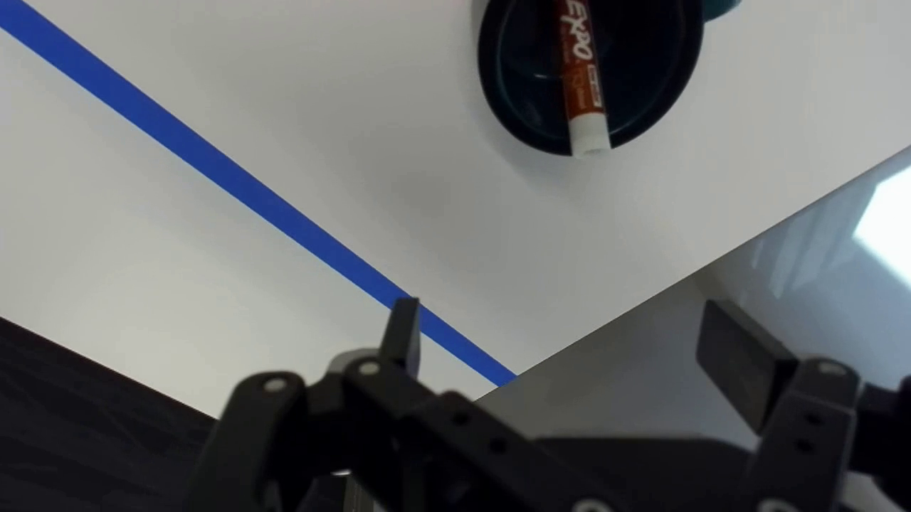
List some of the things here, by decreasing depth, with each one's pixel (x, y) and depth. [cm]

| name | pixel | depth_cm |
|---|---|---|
| dark teal mug | [648, 50] | 26.5 |
| brown expo marker | [585, 108] | 24.5 |

